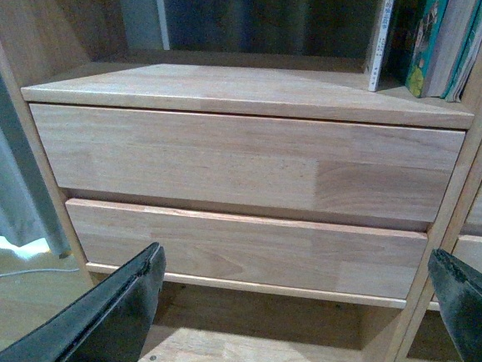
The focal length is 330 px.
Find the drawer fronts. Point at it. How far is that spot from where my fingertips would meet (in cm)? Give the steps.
Where the fingertips would meet: pixel (294, 258), depth ~ 10.2 cm
Drawer fronts: pixel (241, 163), depth ~ 43.0 cm
Ahead = object depth - fingertip depth = 43.0 - 10.2 = 32.8 cm
Right of the fingertips ~ -4.0 cm
Down from the fingertips ~ -5.3 cm
Distance = sqrt(ahead**2 + right**2 + down**2) = sqrt(32.8**2 + (-4.0)**2 + (-5.3)**2) = 33.5 cm
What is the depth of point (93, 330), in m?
0.07
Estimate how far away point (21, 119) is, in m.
0.46
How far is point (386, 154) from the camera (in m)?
0.40
